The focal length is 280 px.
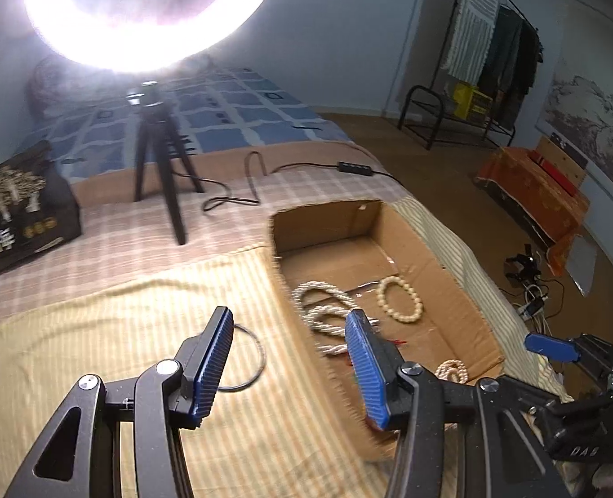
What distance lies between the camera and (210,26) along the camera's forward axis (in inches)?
8.11

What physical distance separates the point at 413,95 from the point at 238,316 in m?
2.096

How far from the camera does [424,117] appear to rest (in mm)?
2081

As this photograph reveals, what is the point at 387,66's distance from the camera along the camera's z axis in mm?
1648

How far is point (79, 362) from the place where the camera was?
0.618ft

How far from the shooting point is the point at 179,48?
0.688 ft

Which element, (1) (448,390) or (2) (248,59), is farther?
(2) (248,59)

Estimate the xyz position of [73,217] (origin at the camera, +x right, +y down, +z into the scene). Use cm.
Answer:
(-31.1, -4.2, 27.3)

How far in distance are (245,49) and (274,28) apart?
21.5 cm

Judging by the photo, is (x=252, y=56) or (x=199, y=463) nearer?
(x=199, y=463)

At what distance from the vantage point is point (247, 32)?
1157 mm

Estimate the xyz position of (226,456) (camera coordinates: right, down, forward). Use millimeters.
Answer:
(-63, 172, 175)

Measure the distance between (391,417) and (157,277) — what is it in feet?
0.917

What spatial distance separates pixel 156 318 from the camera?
246 mm

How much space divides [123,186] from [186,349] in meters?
0.419

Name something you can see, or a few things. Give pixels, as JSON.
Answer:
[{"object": "striped blanket", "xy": [62, 365]}, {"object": "thin black ring", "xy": [257, 352]}]

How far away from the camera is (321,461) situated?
0.186m

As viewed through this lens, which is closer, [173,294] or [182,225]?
[173,294]
